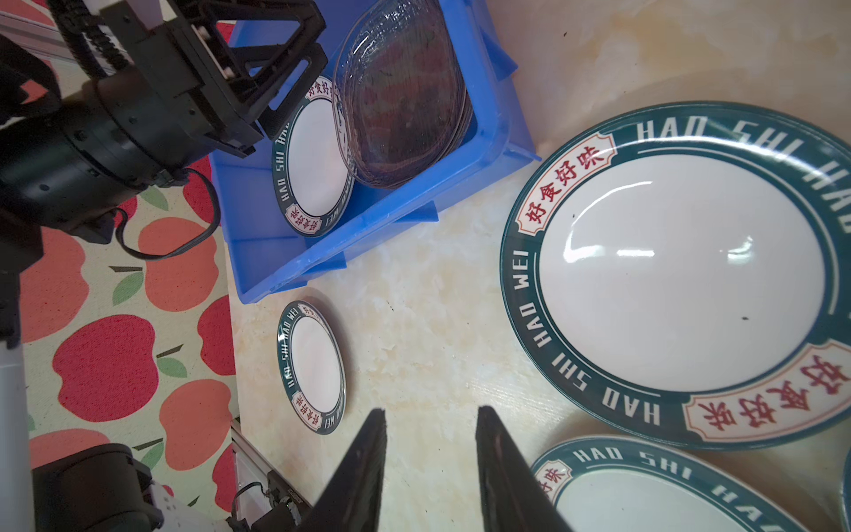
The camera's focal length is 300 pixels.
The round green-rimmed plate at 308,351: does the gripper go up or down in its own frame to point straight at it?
Move the gripper down.
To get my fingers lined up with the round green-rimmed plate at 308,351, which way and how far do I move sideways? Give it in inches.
7.1 in to the left or so.
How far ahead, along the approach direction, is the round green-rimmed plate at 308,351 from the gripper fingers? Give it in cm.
Looks like 27.9 cm.
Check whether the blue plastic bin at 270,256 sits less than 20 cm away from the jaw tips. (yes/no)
no
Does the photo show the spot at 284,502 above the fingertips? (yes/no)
No.
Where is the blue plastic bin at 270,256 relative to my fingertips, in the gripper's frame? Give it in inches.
Shift 8.0 in to the left, 3.4 in down and 11.1 in forward.
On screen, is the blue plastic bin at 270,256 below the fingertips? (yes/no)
No.
